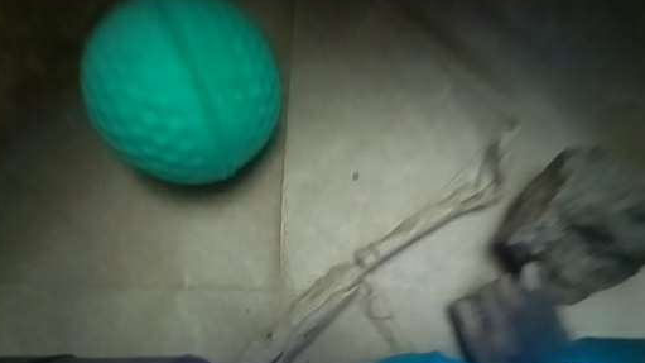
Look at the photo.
> The green ball: how wide (centimetres)? Round it.
4 cm
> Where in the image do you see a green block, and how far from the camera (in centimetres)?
I can't tell, because I don't see any green block.
